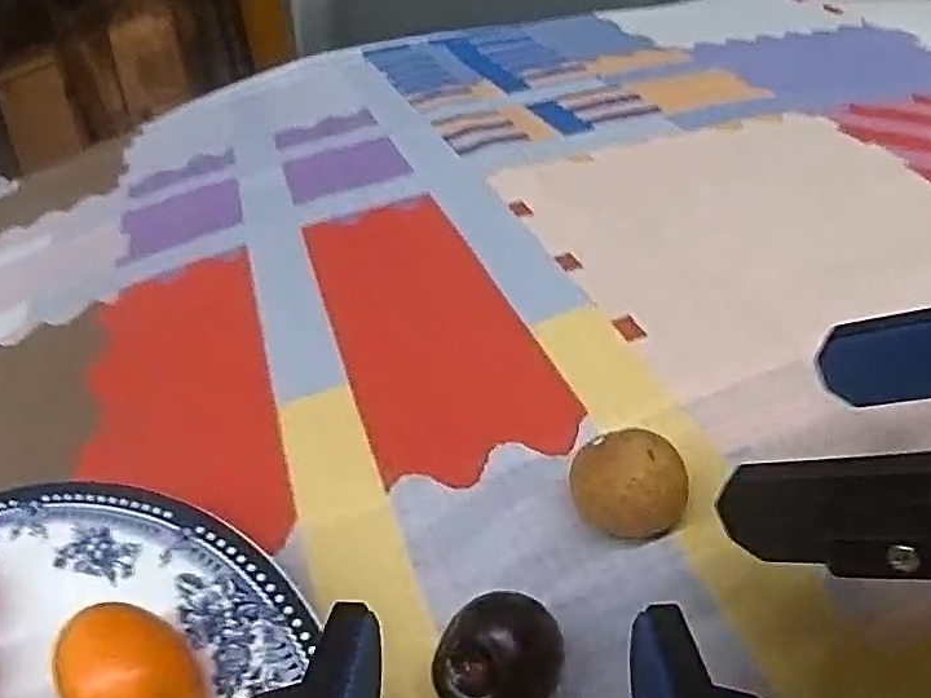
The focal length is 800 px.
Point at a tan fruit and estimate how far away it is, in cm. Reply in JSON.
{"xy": [625, 475], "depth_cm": 18.1}
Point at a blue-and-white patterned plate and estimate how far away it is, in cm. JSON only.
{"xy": [49, 551], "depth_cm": 19.6}
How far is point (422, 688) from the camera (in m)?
0.17
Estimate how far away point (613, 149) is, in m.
0.37
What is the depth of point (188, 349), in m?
0.28
